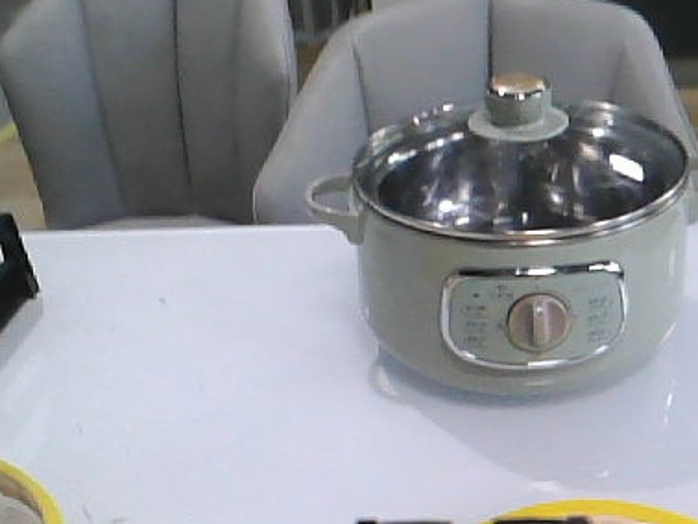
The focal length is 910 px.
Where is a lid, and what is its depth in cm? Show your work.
Location: (516, 170)
Endpoints: (362, 148), (686, 169)
Size in pixels = √((686 − 362)² + (169 − 148)²) = 325 px
Actual size ≈ 23.2 cm
Depth = focal length × actual size / size in pixels = 910 × 23.2 / 325 = 65.0 cm
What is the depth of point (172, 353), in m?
0.715
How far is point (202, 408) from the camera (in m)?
0.657
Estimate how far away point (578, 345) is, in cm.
59.0
